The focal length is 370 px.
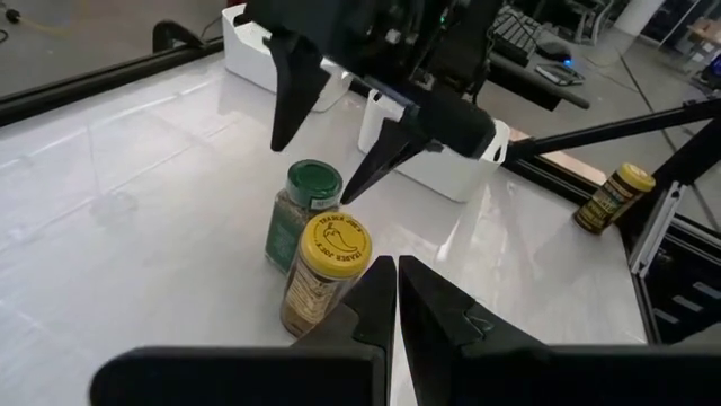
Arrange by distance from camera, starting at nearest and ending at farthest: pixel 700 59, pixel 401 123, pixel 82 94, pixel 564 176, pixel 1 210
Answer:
pixel 401 123 → pixel 1 210 → pixel 82 94 → pixel 564 176 → pixel 700 59

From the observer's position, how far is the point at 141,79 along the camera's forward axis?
48.4 centimetres

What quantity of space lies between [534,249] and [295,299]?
353mm

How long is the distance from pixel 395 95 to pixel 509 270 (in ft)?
0.979

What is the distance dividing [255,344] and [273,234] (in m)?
0.090

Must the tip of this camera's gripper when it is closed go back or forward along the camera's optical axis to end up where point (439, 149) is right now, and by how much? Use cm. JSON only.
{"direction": "forward", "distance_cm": 14.2}

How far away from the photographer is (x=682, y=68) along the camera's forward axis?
3916 mm

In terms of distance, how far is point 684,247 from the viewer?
1.908 feet

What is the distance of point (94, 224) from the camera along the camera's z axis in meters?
0.318

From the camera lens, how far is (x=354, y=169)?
0.488 m

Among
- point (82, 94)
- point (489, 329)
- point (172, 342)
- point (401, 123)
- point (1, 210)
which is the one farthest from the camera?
point (82, 94)

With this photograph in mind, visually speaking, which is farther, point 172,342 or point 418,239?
point 418,239

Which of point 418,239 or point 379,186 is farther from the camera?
point 379,186

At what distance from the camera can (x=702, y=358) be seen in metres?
0.035

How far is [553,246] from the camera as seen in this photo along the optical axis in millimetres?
506

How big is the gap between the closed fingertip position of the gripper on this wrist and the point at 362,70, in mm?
162

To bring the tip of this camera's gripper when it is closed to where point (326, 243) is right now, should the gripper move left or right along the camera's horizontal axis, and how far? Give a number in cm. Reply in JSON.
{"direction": "left", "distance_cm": 3.5}

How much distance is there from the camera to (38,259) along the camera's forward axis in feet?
0.928

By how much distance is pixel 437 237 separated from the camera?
44.5 centimetres

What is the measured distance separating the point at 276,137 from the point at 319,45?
0.109m

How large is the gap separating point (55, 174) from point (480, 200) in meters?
0.498

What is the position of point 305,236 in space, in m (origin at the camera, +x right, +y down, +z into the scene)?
(-0.039, 0.020, 0.246)

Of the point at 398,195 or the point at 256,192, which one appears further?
the point at 398,195

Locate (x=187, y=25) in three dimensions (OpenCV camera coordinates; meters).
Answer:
(-1.171, -1.204, 2.404)

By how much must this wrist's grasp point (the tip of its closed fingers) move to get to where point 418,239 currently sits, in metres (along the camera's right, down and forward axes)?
(0.055, 0.020, 0.322)

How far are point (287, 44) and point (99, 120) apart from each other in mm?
293

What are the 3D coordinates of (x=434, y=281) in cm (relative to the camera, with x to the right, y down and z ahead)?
(1.7, 1.8, 8.5)
